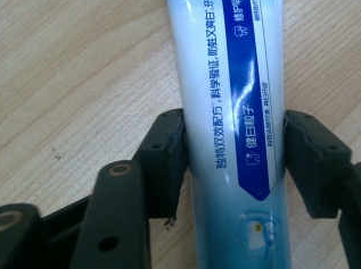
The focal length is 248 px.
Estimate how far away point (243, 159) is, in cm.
8.5
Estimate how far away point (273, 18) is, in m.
0.079
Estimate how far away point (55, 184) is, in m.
0.113
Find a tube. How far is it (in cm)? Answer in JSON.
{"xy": [228, 76], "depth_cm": 7.6}
